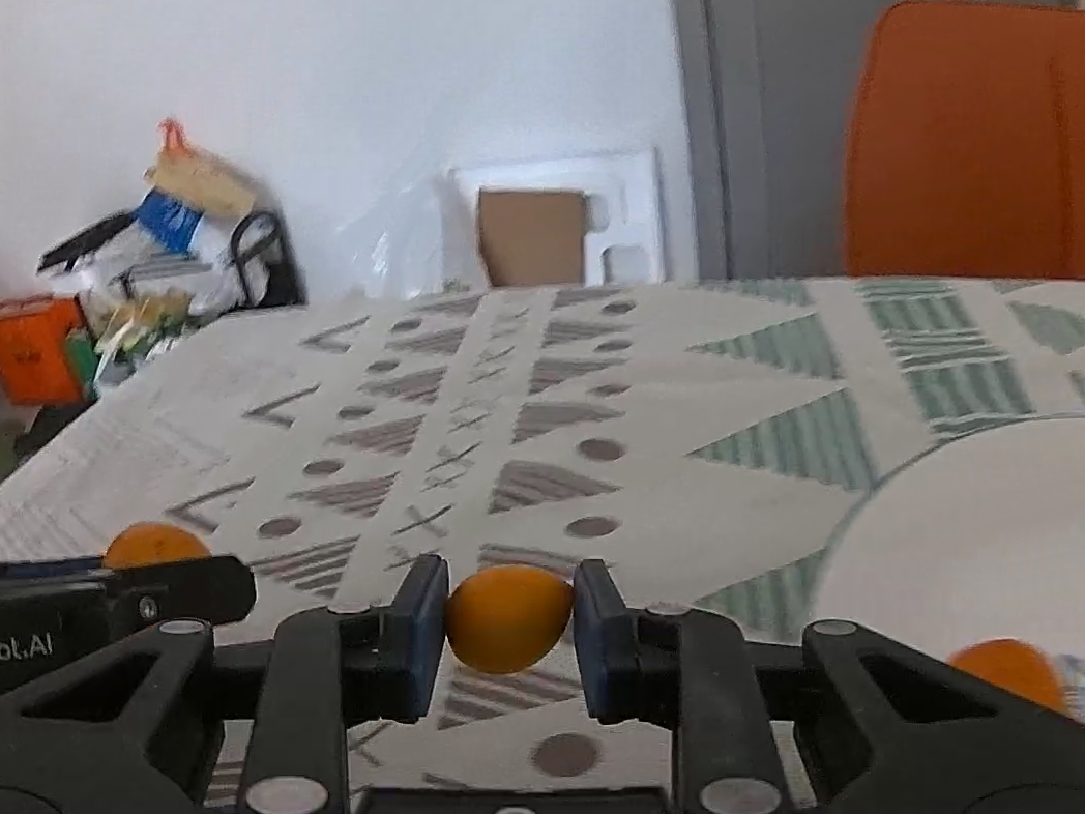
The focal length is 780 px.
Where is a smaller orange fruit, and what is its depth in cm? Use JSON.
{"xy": [507, 614], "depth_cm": 11.8}
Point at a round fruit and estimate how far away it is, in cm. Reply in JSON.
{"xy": [145, 540], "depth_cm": 19.3}
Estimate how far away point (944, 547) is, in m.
0.203
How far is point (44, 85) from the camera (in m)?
1.798
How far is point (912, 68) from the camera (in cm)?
54.9
